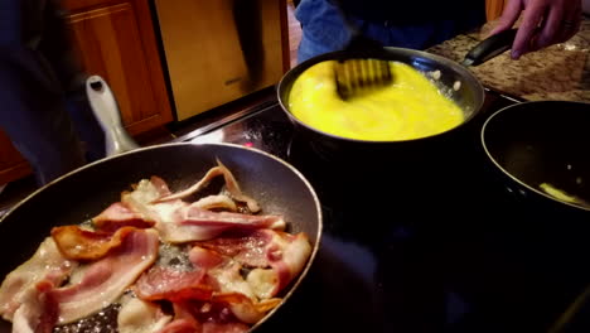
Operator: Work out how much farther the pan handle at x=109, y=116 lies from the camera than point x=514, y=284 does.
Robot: That's about 0.105 m.
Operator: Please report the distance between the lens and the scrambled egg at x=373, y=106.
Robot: The camera is 0.867 m from the scrambled egg at x=373, y=106.
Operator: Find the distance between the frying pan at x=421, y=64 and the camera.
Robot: The frying pan at x=421, y=64 sits about 0.906 m away.
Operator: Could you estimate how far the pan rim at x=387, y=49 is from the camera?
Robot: The camera is 0.917 m from the pan rim at x=387, y=49.
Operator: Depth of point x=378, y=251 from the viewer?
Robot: Somewhere near 0.731 m.
